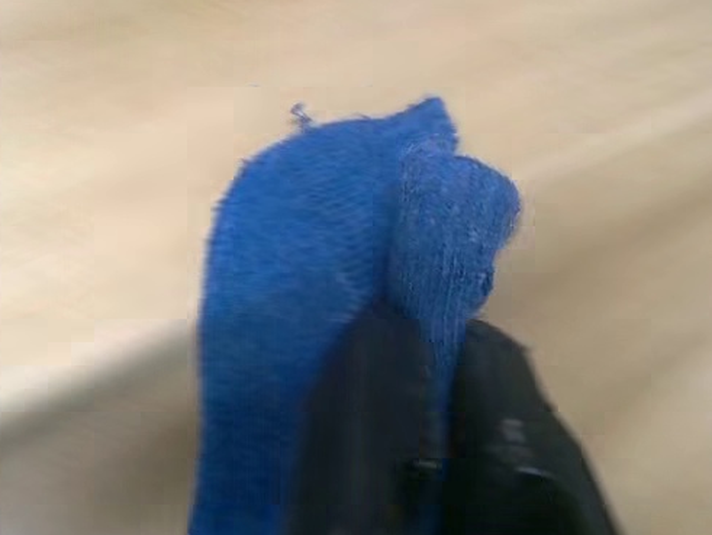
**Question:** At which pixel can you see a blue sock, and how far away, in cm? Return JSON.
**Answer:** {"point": [328, 281], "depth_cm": 9.8}

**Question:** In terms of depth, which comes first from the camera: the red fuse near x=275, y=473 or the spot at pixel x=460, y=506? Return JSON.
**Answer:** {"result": null}

